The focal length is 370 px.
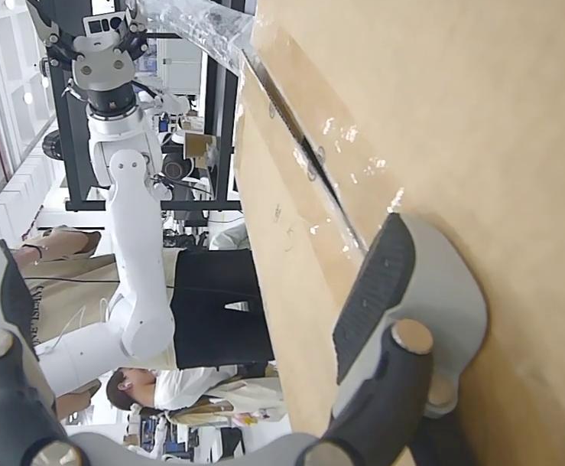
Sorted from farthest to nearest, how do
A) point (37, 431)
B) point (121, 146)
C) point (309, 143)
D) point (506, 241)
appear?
point (121, 146)
point (309, 143)
point (506, 241)
point (37, 431)

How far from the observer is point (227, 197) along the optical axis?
853mm

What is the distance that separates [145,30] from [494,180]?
41.6cm

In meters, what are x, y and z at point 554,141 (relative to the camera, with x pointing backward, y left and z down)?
(-0.072, -0.049, -0.016)

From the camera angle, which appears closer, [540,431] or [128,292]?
[540,431]

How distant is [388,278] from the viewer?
3.58 inches

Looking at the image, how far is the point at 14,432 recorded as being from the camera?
0.191 feet

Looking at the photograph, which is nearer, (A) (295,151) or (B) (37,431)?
(B) (37,431)

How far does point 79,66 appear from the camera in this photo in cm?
38.4

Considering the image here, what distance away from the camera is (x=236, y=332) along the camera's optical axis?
0.97 meters

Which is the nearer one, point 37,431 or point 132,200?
point 37,431

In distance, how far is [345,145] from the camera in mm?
147

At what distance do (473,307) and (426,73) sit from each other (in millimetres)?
61

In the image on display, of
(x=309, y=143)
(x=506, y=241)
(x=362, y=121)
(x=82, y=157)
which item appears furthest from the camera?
(x=82, y=157)

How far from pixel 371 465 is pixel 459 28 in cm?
9.3

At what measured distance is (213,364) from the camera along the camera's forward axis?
0.98m

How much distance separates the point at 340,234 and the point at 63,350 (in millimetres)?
579

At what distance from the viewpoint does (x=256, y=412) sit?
1.41 m

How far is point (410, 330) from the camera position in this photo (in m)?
0.08

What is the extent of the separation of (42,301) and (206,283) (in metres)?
0.42

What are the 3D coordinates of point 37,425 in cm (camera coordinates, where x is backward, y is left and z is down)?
(-6.1, 4.3, 3.5)

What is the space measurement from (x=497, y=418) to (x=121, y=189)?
519 millimetres

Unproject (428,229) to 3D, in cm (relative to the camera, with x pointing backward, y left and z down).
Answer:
(-9.7, -3.5, -0.1)
